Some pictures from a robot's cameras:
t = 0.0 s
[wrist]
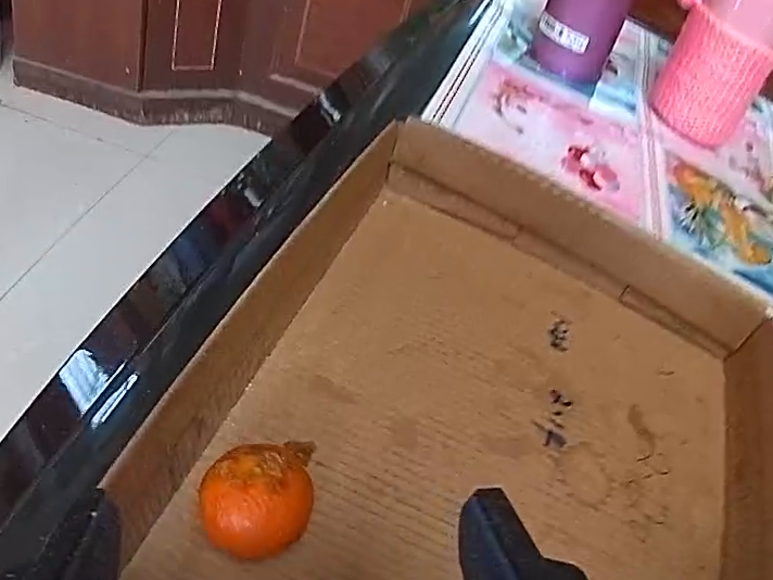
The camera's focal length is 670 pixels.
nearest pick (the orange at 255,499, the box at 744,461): orange
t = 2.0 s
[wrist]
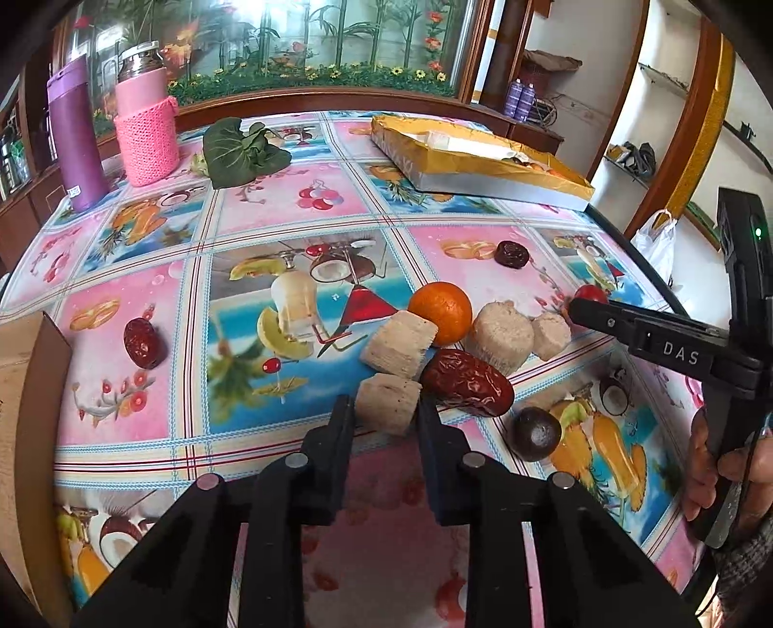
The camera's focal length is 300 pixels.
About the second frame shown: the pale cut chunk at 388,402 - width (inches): 0.9
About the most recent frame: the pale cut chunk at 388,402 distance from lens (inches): 4.2
